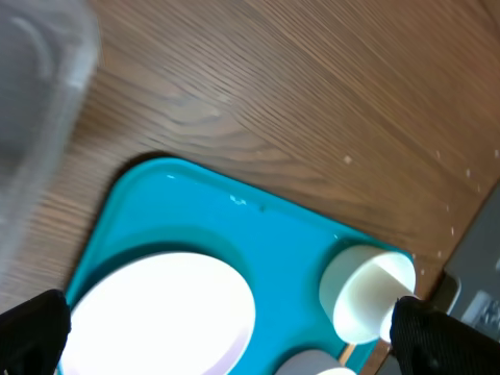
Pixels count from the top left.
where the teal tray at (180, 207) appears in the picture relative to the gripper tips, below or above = Above.
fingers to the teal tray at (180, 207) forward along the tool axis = 20.2 cm.
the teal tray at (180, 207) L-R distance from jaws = Left 4.6 cm.
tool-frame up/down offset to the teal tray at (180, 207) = Down 8.1 cm.
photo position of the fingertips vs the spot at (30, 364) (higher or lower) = Higher.
